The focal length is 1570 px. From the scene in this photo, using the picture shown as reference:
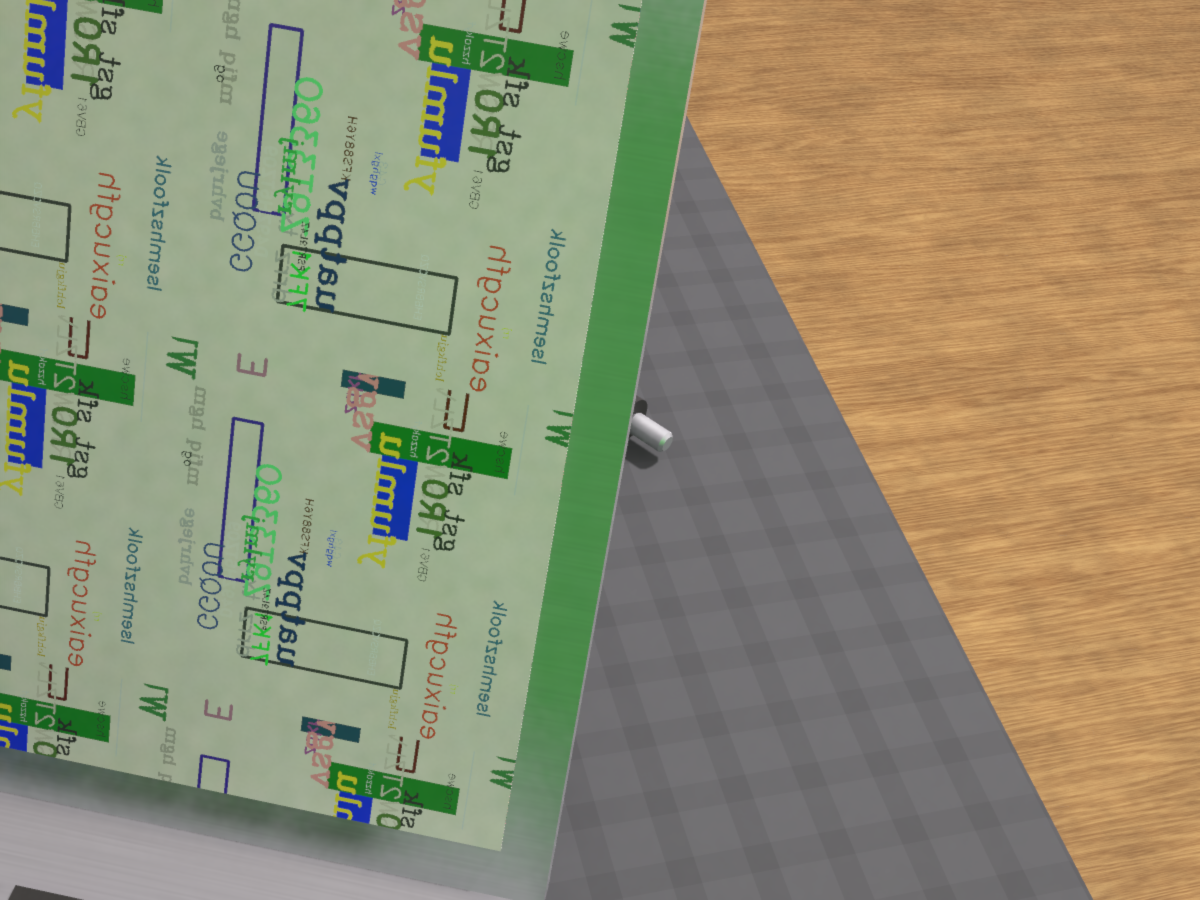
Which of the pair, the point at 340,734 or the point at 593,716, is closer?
the point at 340,734

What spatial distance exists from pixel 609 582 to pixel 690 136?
7.15 inches

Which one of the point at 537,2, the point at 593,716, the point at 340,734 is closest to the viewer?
the point at 537,2

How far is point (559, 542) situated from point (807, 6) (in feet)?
7.430

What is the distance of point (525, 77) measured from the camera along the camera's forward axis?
0.772 ft

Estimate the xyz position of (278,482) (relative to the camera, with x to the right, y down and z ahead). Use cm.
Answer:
(-5.3, 0.5, 26.0)

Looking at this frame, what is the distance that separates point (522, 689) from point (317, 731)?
38 mm

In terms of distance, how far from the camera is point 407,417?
25.4 centimetres

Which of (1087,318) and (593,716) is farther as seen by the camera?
(1087,318)

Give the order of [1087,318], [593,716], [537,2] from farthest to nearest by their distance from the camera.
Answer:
[1087,318] > [593,716] > [537,2]

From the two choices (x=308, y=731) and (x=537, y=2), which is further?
(x=308, y=731)

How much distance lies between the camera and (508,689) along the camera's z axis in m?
0.266

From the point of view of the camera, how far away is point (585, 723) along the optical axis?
1.055 feet

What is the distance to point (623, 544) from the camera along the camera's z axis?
1.172ft

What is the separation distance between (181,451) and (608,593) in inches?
4.59

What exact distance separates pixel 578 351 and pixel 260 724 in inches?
3.49

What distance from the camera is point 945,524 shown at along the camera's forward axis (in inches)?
64.49

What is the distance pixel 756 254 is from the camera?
1.443 ft

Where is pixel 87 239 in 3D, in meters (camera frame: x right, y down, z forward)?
(-0.082, -0.034, 0.251)

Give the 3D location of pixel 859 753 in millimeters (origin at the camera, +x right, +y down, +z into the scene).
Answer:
(53, 62, 323)

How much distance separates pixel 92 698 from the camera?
27.6cm

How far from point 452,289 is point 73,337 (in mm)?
64

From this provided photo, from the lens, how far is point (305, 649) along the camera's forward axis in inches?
10.56
